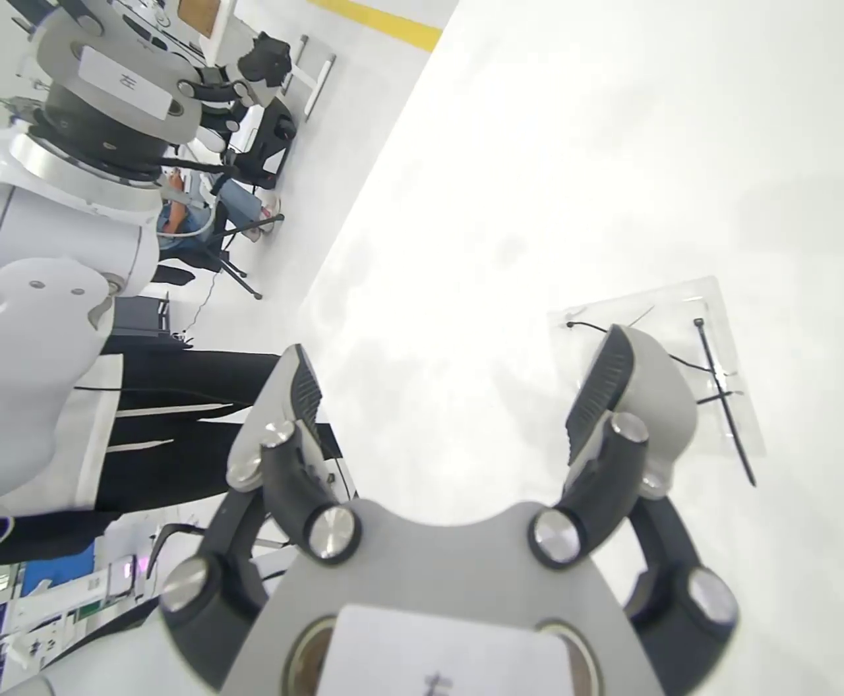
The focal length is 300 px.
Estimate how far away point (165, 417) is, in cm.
64.0
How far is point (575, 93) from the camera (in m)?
0.259
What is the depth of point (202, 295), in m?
3.281
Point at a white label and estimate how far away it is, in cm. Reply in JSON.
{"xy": [382, 651], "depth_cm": 4.2}
